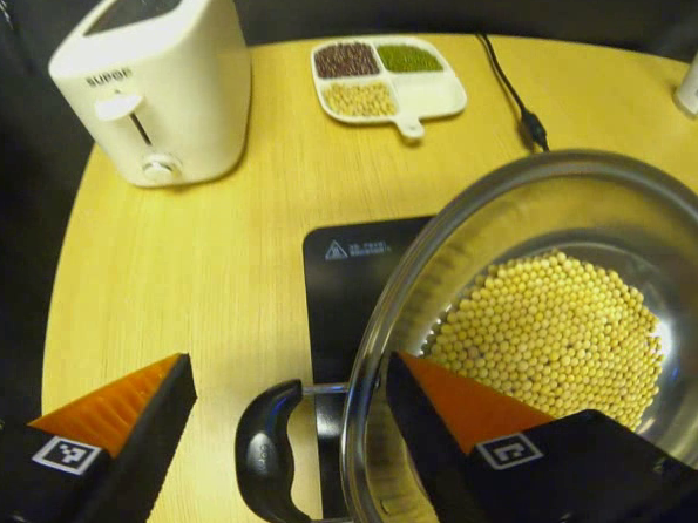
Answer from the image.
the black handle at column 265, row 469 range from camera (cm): 12.2
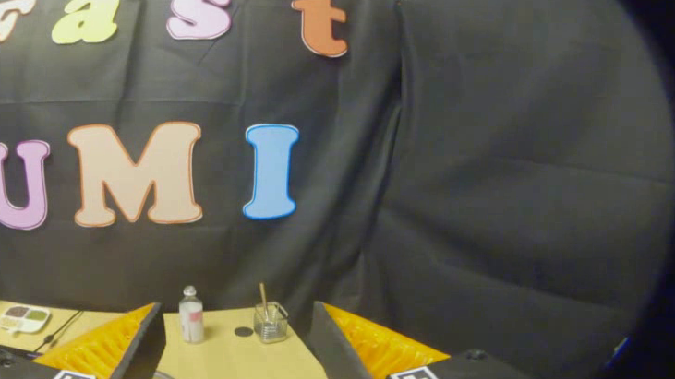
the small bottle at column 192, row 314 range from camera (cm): 62.3
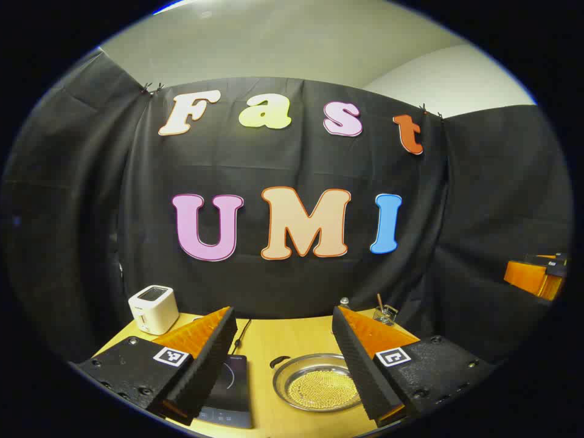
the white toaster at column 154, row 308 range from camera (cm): 42.4
